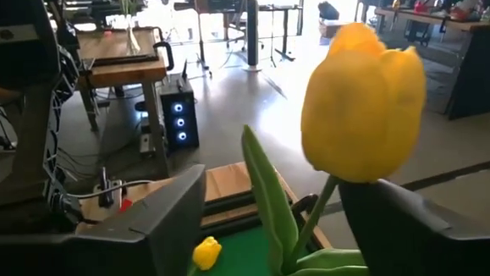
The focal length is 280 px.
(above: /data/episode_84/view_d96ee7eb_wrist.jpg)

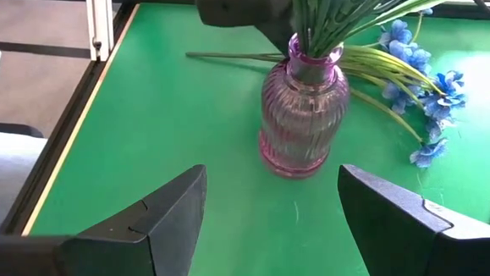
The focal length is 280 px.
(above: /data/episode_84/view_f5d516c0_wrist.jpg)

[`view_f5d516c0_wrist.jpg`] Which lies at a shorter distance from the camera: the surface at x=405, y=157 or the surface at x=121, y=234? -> The surface at x=121, y=234
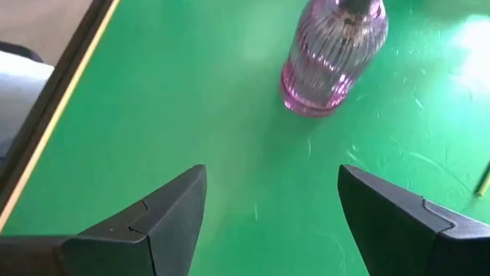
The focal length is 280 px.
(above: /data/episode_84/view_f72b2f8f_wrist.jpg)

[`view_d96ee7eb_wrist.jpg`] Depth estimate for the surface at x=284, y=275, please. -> 5 inches
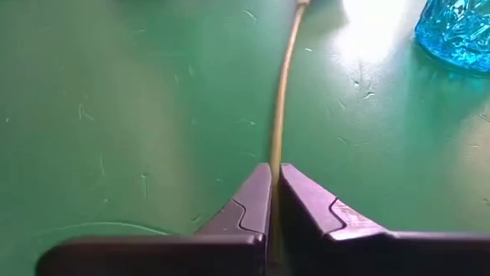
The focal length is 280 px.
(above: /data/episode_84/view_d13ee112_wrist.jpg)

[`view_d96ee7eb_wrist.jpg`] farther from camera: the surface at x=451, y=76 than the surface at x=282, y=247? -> Yes
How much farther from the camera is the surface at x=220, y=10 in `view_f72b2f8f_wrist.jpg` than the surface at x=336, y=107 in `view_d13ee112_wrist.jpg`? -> 7 inches
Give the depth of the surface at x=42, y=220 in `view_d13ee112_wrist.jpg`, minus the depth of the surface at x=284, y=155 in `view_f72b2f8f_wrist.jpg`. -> -6 inches
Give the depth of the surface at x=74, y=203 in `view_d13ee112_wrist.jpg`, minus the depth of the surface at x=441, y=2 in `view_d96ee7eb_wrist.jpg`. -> -106 inches
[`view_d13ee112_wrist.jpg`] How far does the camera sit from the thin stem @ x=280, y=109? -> 5 inches
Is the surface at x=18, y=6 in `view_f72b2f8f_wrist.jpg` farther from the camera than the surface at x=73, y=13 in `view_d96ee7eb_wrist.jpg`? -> No
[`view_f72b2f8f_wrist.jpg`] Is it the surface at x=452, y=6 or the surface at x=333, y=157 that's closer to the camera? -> The surface at x=333, y=157
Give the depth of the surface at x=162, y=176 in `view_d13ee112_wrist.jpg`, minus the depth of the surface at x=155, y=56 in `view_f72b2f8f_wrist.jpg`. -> -7 inches
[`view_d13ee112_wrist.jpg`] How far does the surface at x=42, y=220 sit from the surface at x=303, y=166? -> 4 inches
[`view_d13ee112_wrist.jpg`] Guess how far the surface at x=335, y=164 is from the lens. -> 4 inches
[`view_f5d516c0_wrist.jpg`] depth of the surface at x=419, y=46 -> 13 inches
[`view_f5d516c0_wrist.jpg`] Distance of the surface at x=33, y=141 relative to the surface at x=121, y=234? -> 21 inches
